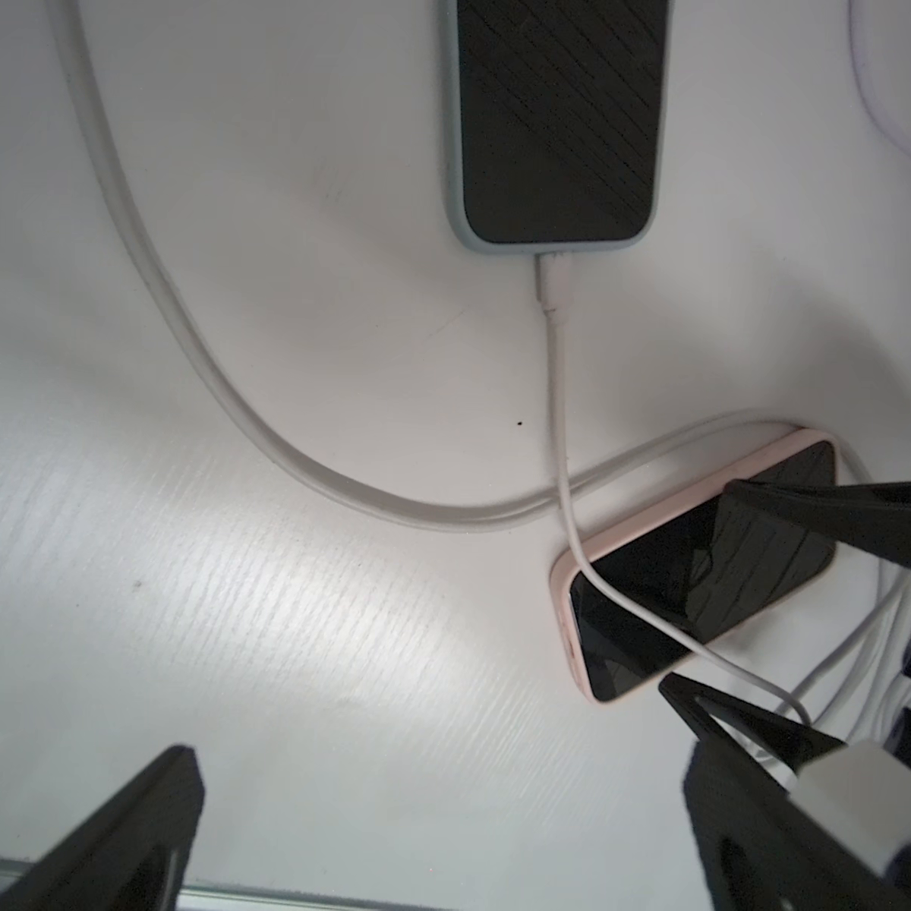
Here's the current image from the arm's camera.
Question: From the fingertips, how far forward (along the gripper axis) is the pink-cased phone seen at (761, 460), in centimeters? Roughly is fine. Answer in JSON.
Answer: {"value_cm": 15}

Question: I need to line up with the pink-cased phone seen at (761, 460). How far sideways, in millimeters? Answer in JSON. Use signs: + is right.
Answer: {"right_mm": 141}

